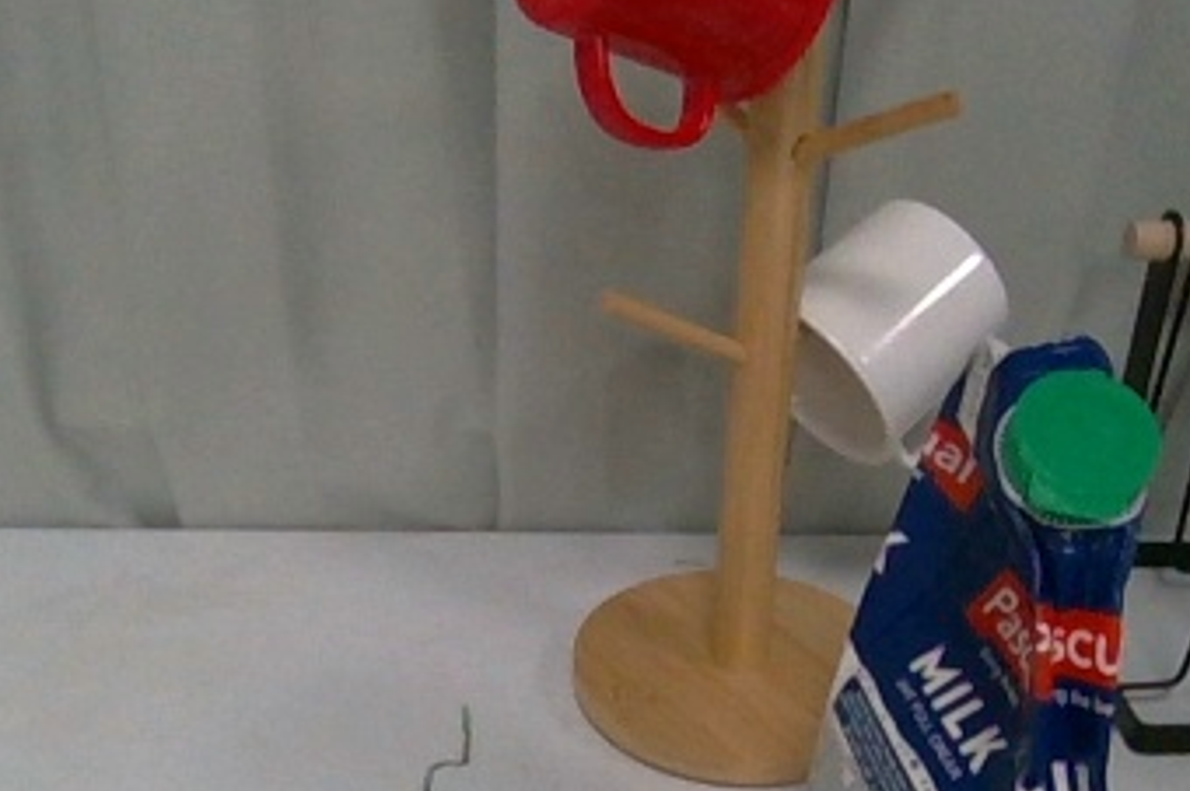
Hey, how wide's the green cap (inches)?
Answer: 1.2 inches.
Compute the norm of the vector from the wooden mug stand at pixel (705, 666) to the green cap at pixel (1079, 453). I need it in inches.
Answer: 10.3 inches.
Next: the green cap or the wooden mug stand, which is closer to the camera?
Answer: The green cap.
